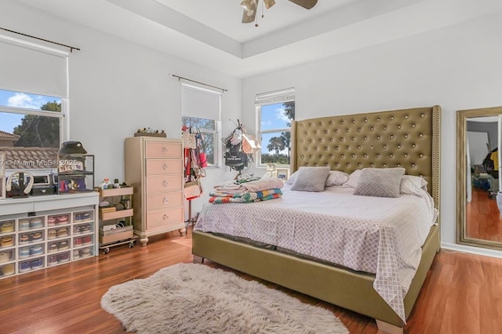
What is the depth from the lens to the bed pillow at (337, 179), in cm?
359.6
